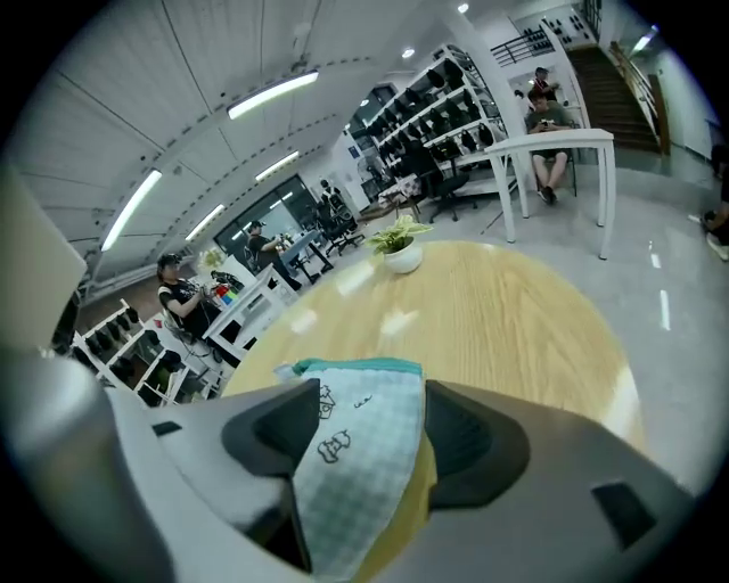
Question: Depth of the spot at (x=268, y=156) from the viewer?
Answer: 3.10 m

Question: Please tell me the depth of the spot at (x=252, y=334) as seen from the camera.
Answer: 1.07 m

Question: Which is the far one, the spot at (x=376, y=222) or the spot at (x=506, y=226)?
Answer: the spot at (x=376, y=222)

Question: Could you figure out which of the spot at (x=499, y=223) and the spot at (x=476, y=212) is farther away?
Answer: the spot at (x=476, y=212)

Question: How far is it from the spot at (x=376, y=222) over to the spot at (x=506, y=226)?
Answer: 3.35 m

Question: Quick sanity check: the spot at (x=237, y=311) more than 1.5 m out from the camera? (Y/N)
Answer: N

